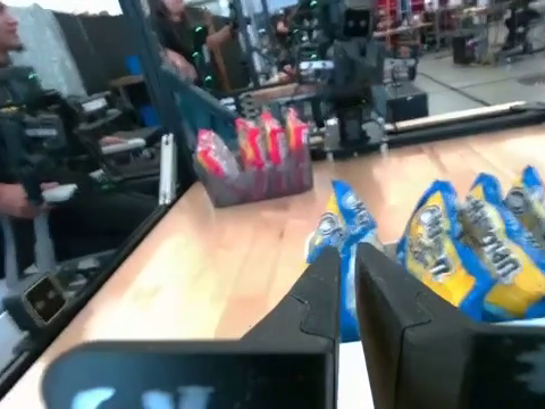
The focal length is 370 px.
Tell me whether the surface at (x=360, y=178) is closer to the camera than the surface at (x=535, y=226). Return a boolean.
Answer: False
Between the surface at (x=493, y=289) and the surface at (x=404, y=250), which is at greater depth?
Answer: The surface at (x=404, y=250)
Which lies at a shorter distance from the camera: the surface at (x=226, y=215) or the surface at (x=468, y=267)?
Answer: The surface at (x=468, y=267)
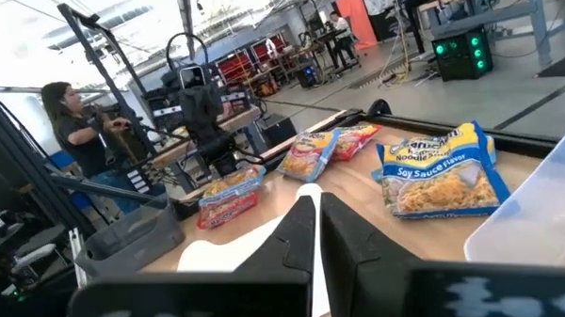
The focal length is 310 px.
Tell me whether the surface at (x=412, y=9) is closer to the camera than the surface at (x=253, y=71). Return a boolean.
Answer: True
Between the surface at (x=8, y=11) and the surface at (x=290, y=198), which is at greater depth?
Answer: The surface at (x=8, y=11)
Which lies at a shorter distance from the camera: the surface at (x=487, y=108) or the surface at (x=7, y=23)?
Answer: The surface at (x=487, y=108)
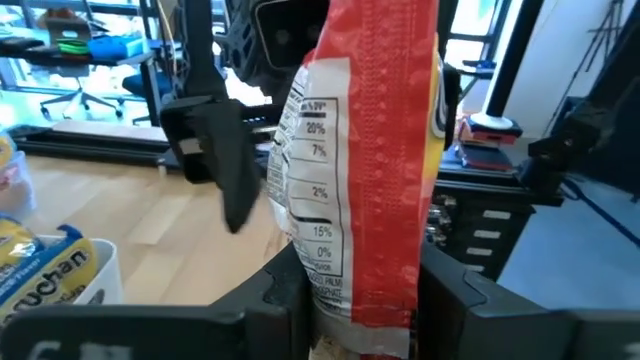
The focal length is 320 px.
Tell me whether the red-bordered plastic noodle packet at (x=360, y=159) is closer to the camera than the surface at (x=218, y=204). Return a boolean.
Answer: True
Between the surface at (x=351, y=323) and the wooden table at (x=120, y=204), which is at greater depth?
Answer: The wooden table at (x=120, y=204)
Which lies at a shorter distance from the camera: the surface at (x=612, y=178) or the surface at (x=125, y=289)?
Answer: The surface at (x=125, y=289)
